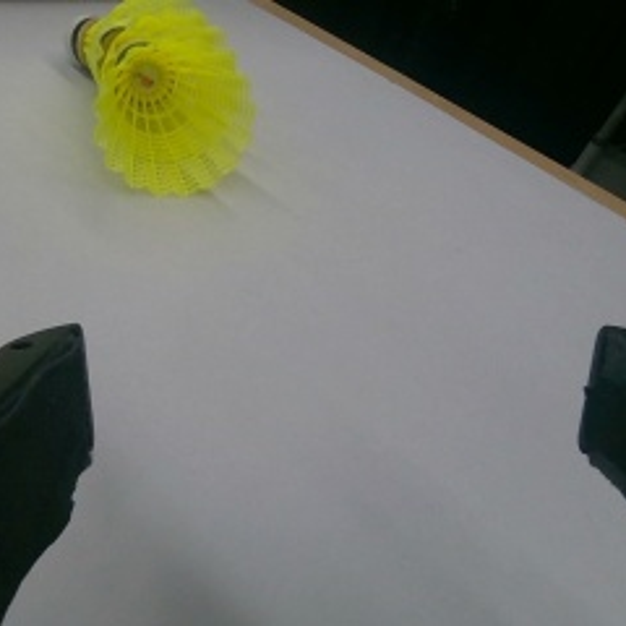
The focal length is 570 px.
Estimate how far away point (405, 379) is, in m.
0.200
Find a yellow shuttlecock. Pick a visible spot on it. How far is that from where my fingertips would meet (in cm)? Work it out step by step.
Where the fingertips would meet: at (330, 346), depth: about 11.2 cm
Yellow shuttlecock: at (173, 105), depth: about 23.8 cm
Forward = object depth - fingertip depth = 23.8 - 11.2 = 12.6 cm
Right of the fingertips: about -5.6 cm
Down from the fingertips: about -9.4 cm
Distance = sqrt(forward^2 + right^2 + down^2) = sqrt(12.6^2 + (-5.6)^2 + (-9.4)^2) = 16.7 cm
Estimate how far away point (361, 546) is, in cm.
14.8
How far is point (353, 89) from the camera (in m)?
0.402
